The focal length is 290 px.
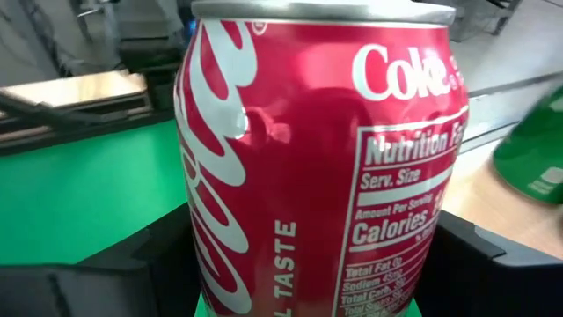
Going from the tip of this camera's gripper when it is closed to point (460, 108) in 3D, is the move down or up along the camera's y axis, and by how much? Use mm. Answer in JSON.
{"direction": "up", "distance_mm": 27}

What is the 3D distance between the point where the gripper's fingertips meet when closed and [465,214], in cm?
17.2

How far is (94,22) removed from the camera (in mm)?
2355

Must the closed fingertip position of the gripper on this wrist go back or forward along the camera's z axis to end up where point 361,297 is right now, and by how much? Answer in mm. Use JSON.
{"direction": "back", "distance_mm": 48}

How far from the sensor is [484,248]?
0.06 m

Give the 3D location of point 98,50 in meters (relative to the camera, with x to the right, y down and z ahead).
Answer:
(-1.320, -0.768, 2.072)

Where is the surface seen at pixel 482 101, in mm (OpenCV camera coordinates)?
(1469, -391, 2049)

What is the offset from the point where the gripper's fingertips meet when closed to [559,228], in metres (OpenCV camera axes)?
(0.199, 0.036, 0.103)

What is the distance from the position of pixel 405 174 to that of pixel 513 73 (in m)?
3.08

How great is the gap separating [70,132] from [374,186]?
503mm

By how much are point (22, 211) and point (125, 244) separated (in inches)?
15.92

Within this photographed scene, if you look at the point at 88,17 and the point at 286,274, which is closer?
the point at 286,274

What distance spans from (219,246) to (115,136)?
0.46 meters

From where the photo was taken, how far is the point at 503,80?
89.26 inches

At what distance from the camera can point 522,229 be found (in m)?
0.21

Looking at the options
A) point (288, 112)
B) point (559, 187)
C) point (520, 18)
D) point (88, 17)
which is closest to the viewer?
point (288, 112)

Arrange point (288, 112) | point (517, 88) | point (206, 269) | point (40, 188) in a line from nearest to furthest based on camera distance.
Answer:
1. point (288, 112)
2. point (206, 269)
3. point (40, 188)
4. point (517, 88)

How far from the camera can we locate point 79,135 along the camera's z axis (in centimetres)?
43.3

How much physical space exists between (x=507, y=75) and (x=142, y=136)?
287.6 centimetres

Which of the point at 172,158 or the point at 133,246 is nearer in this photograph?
the point at 133,246

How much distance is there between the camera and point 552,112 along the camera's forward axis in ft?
0.63

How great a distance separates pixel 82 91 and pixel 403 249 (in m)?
0.61

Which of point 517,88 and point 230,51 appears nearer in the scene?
point 230,51

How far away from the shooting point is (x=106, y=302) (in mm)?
47

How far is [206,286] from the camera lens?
0.08 meters

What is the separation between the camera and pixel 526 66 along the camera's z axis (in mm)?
2446

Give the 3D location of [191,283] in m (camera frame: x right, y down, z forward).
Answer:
(-0.025, 0.036, 0.080)
